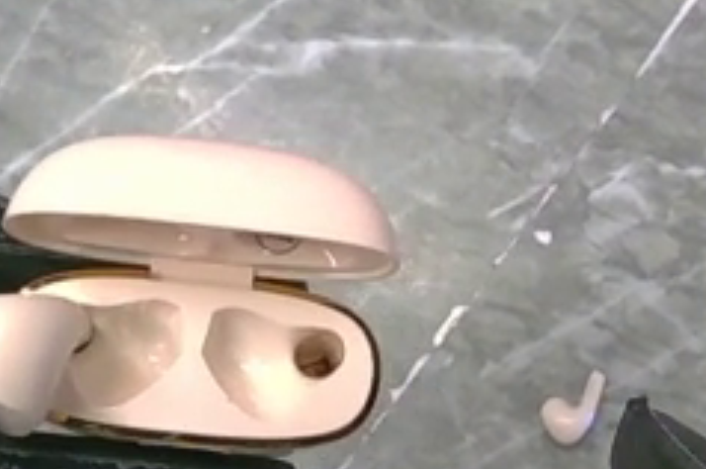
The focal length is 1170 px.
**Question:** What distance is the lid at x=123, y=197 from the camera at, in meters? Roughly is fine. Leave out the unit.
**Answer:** 0.15

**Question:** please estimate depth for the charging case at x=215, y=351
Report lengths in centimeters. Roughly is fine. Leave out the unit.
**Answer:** 17

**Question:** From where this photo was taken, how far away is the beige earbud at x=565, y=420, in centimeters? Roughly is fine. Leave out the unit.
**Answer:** 44

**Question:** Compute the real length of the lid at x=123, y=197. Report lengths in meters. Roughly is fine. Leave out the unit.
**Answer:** 0.05

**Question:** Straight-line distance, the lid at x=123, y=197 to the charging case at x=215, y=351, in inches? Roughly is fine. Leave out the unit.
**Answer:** 1

